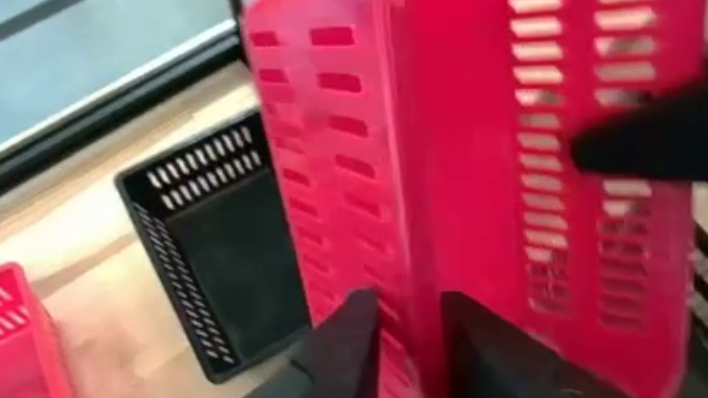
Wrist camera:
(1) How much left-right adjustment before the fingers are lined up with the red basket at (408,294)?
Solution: The sideways correction needed to align the end effector with the red basket at (408,294) is 3 millimeters left.
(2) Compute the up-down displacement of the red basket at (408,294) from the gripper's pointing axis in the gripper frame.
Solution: To line the gripper up with the red basket at (408,294) in its own frame, it must move 14 millimeters up.
